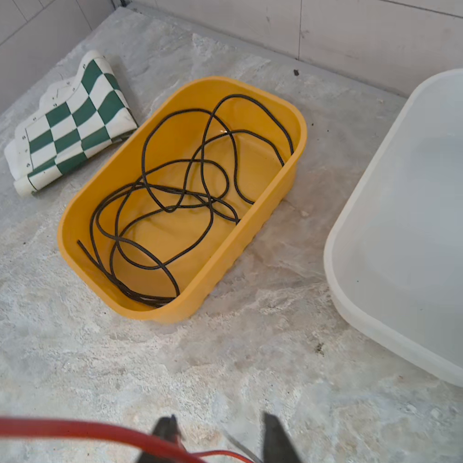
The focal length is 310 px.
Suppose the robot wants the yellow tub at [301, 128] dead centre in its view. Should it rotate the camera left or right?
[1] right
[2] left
[1]
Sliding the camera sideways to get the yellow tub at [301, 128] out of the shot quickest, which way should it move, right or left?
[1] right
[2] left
[2]
